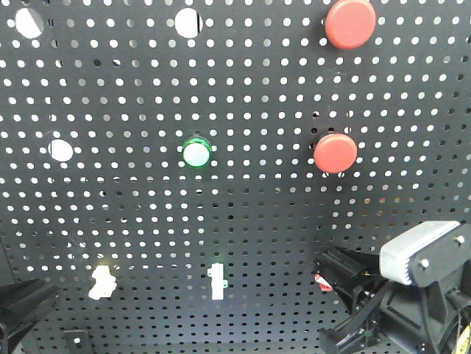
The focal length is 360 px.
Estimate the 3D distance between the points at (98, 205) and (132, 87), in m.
0.129
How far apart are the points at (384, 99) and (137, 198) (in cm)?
25.5
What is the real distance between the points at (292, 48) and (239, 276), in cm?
25.1
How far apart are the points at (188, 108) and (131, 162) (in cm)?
7.7
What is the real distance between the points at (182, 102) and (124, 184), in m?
0.102
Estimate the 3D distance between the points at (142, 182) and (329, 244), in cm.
21.2
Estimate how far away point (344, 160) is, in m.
0.329
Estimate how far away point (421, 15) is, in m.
0.302
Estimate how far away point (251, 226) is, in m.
0.384
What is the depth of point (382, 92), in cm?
32.9
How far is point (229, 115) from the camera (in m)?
0.330
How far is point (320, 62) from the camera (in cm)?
31.4
